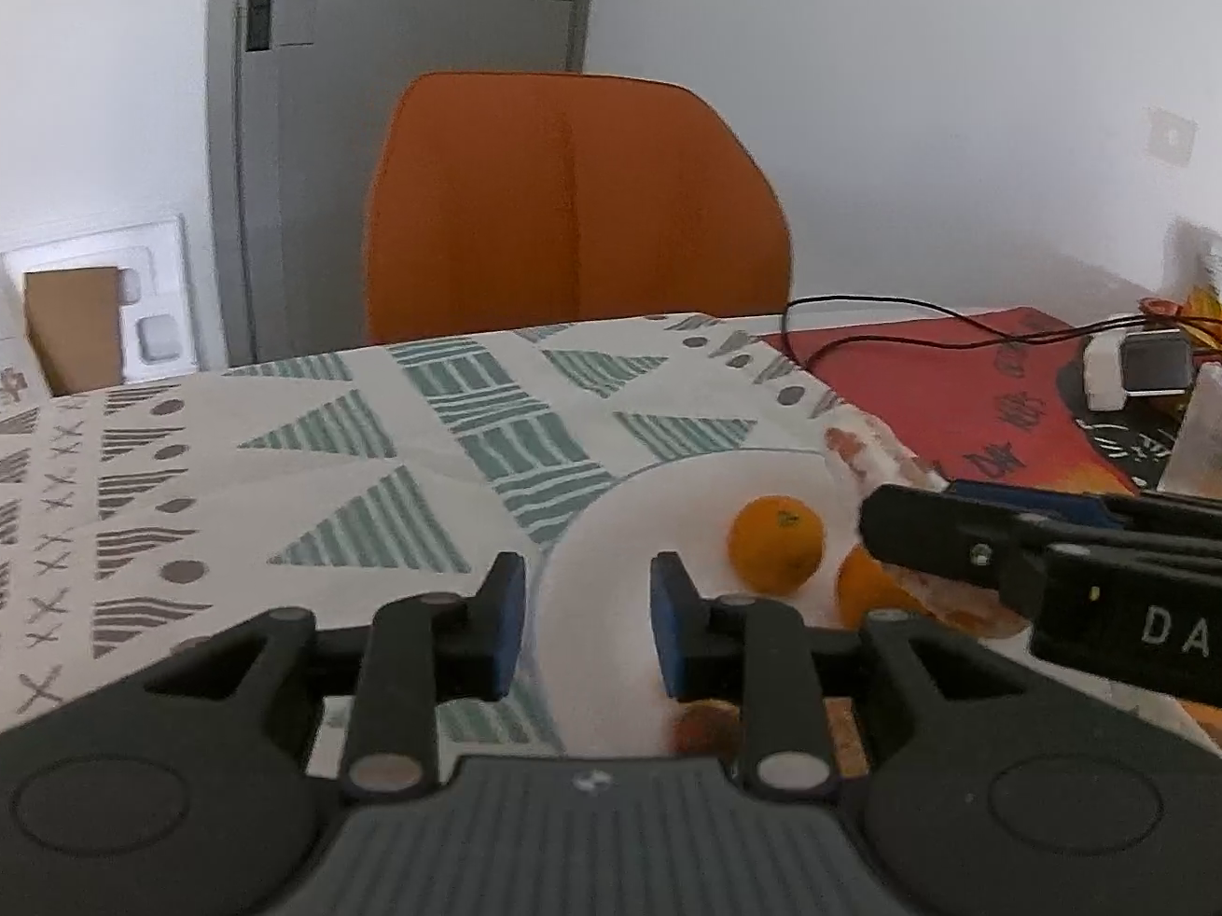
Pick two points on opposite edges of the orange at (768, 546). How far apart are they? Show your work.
Real span ≈ 3.7 cm
Edge pixels: (728, 546), (824, 546)
Span in pixels = 824 − 728 = 96 px
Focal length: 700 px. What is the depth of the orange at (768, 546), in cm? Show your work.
Distance from the camera = focal length × real span ÷ span in pixels = 700 × 3.7 ÷ 96 = 27.0 cm
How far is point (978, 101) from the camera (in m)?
0.723
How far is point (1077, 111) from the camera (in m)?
0.603
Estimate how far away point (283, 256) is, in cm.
144.5
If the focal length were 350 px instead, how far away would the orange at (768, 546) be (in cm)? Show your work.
Distance from the camera = focal length × real span ÷ span in pixels = 350 × 3.7 ÷ 96 = 13.5 cm
